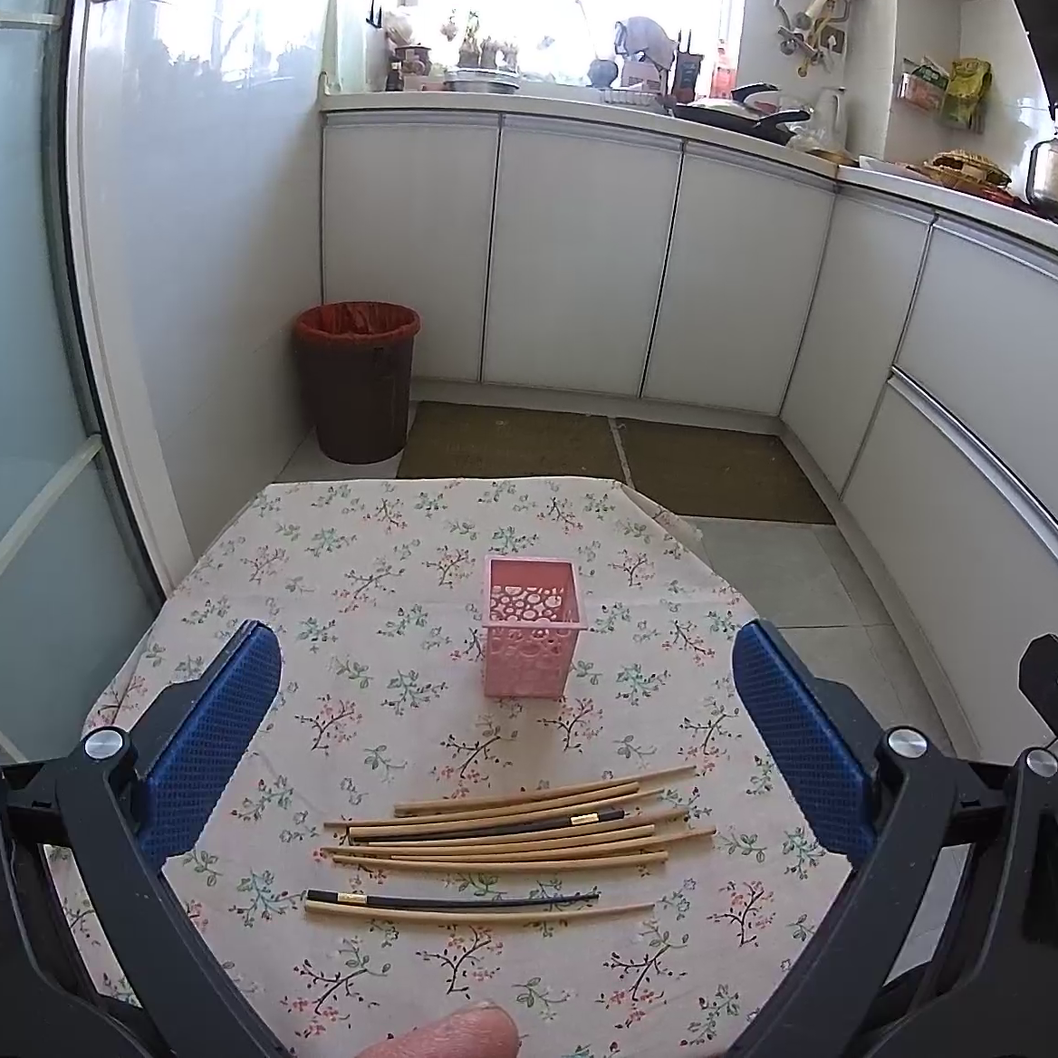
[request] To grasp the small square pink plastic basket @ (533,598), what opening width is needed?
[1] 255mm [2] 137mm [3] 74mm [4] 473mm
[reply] [3] 74mm
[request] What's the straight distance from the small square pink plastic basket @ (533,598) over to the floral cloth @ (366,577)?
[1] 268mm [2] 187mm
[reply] [2] 187mm
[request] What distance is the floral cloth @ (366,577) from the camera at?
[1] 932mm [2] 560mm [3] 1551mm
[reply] [2] 560mm
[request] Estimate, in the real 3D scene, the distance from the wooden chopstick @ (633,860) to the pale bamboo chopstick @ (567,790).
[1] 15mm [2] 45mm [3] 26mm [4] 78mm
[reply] [4] 78mm
